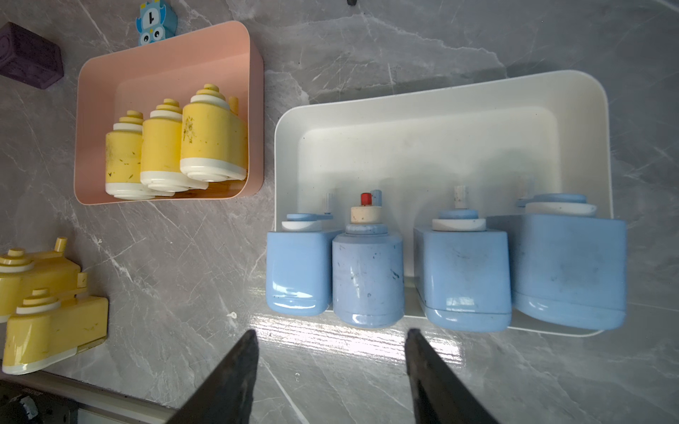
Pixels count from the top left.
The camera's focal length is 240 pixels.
In this picture, how far from the camera is the small blue cartoon toy?
(a) 0.33 m
(b) 0.65 m
(a) 0.33 m
alignment move for the small blue cartoon toy?
(a) 0.24 m left, 0.15 m up
(b) 0.24 m left, 0.15 m down
(c) 0.24 m right, 0.15 m up
(d) 0.24 m right, 0.15 m down
(a) 0.24 m left, 0.15 m up
